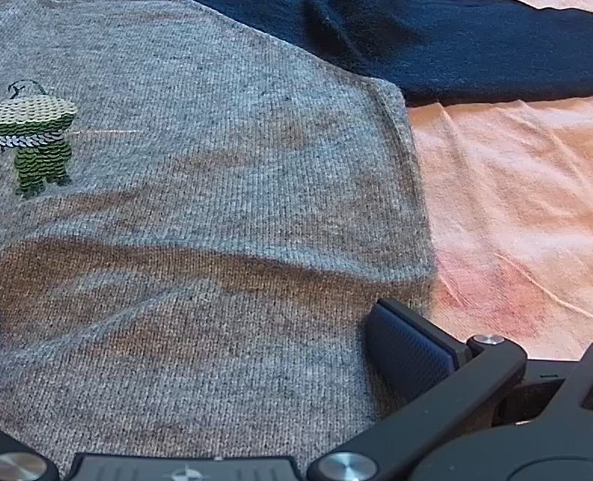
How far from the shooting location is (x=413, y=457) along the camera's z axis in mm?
66

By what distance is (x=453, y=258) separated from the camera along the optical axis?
0.167m

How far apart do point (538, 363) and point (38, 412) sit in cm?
10.2

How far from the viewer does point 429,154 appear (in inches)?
7.95

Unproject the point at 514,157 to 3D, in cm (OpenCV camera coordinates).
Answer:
(8.6, -2.9, 20.6)

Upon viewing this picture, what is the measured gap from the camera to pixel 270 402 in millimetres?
125

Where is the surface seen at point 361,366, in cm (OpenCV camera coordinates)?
(1.7, 3.1, 13.6)

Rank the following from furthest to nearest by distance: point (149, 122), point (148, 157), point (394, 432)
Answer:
point (149, 122)
point (148, 157)
point (394, 432)

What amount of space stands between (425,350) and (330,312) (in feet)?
0.139

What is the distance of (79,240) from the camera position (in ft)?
0.483

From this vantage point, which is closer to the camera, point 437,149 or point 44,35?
point 437,149

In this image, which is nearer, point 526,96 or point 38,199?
point 38,199

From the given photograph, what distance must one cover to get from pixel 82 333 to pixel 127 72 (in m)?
0.130

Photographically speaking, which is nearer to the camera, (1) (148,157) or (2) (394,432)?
(2) (394,432)

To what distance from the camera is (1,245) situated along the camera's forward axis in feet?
0.454

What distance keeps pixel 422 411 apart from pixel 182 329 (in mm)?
76

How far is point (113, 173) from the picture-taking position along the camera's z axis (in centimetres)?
16.9

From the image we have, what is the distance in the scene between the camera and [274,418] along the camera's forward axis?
0.121 metres

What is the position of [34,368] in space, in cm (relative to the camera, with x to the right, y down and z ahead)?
(-6.0, 3.2, 12.0)

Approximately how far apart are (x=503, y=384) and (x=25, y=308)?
0.115m

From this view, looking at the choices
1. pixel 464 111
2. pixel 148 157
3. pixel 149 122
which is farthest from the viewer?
pixel 464 111

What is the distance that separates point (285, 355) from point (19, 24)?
8.64 inches

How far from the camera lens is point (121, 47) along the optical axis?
0.236 meters
